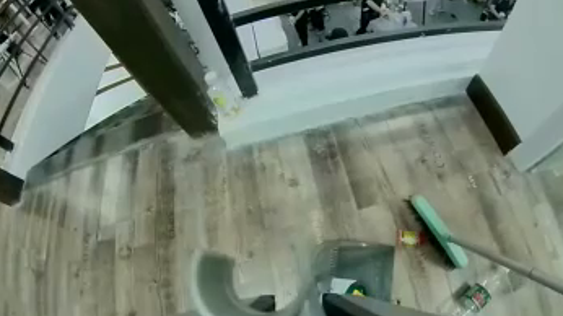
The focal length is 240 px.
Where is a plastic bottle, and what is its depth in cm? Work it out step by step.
Location: (225, 100)
Opposite edges: (209, 70), (231, 114)
Span in pixels = sqrt((231 - 209)**2 + (114 - 70)**2) = 49 px
True span ~ 16.7 cm
Distance = focal length * true span / span in pixels = 240 * 16.7 / 49 = 81.8 cm
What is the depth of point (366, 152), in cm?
86.1
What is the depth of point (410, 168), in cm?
81.3
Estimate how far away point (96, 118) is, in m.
1.926
